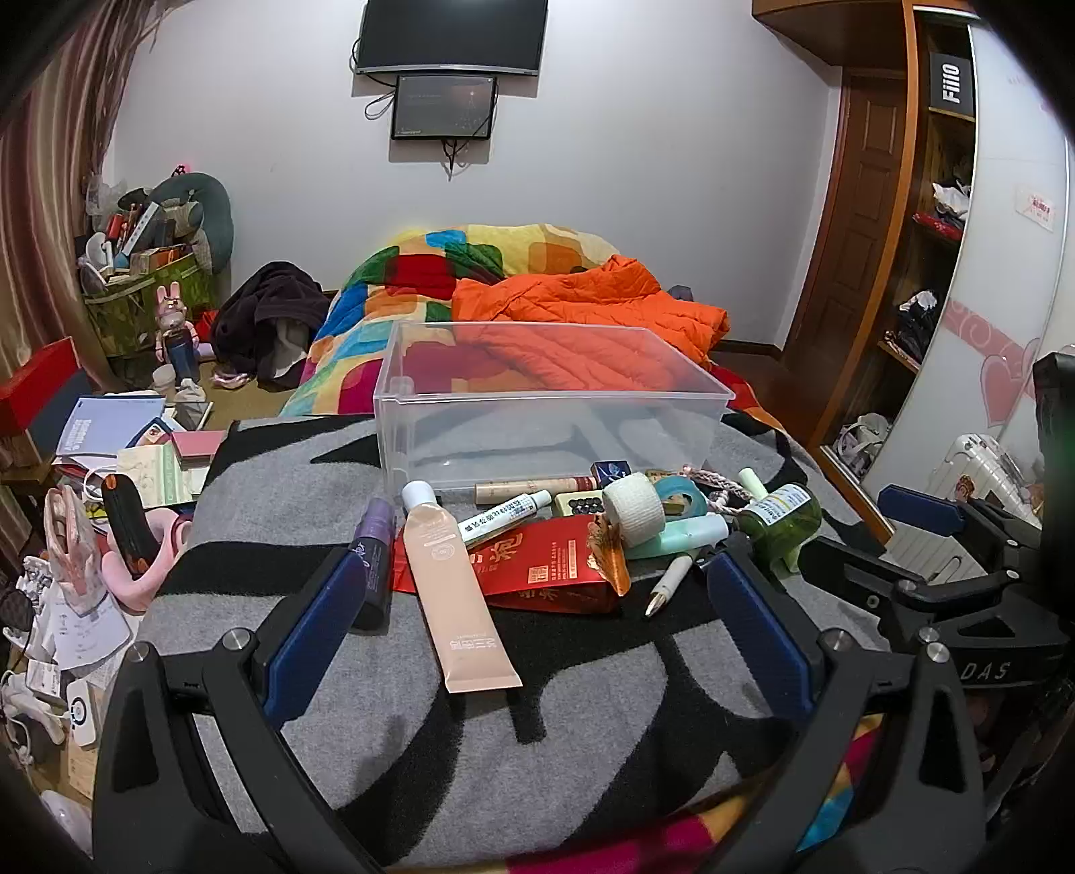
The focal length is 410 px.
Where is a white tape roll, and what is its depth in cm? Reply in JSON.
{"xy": [635, 507], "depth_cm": 21.3}
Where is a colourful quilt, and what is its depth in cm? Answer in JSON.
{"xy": [430, 296], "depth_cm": 81.1}
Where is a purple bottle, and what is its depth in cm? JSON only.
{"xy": [377, 558], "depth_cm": 19.6}
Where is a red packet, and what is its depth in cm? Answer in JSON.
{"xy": [544, 565], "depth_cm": 20.4}
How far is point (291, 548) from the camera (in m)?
0.21
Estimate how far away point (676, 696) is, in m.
0.16
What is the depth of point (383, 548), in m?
0.20
